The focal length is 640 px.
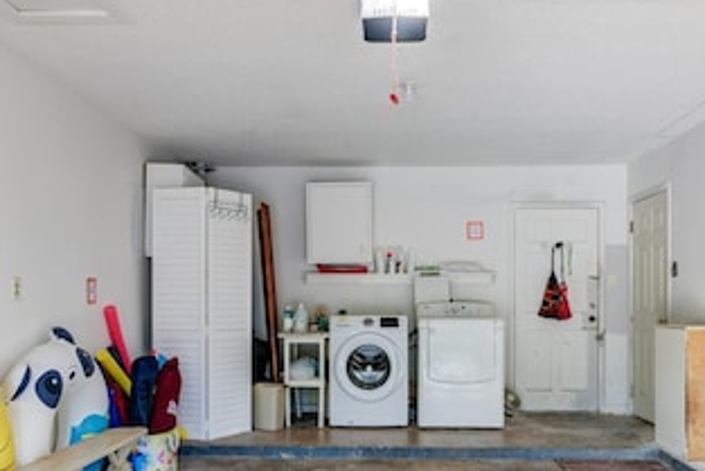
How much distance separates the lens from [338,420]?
17.0 ft

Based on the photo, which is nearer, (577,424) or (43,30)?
(43,30)

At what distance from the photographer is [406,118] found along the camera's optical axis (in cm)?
444

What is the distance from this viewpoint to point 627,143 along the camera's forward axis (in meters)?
5.16

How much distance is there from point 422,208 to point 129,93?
2977 millimetres

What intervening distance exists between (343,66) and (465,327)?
2.60 metres

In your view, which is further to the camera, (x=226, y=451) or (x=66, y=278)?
(x=226, y=451)

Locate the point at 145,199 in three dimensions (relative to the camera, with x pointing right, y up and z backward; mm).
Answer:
(-1602, 268, -4999)

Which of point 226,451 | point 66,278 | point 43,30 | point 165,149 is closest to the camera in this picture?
point 43,30

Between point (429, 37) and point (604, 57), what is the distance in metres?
0.97

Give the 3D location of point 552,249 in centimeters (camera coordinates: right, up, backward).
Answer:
(187, -14, -597)

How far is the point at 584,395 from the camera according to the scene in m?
5.85

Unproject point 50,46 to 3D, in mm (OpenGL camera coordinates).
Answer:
(-1476, 918, -3203)

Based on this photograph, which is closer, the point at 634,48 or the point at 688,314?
the point at 634,48

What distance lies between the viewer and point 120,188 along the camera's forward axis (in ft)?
15.1

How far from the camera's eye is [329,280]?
604 centimetres

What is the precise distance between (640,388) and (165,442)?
13.3ft

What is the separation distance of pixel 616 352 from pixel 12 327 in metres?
4.92

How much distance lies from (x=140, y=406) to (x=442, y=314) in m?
2.68

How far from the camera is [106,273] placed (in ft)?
14.3

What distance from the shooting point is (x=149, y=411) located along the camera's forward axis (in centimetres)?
410

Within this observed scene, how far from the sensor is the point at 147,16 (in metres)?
2.83

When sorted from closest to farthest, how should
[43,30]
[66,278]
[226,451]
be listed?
[43,30]
[66,278]
[226,451]
